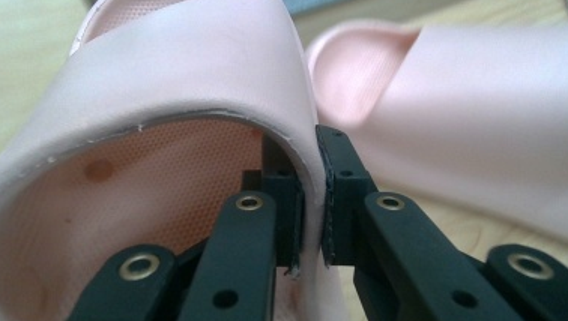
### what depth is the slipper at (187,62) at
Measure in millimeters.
approximately 90 mm

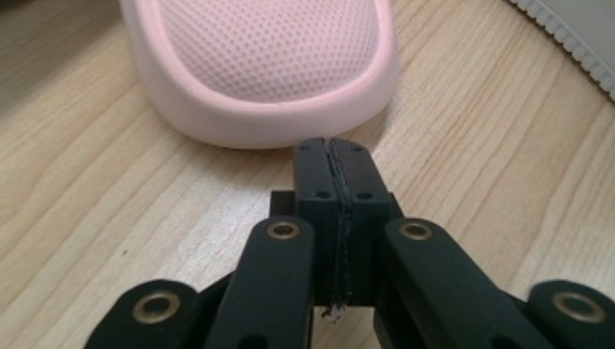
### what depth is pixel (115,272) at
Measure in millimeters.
approximately 113 mm

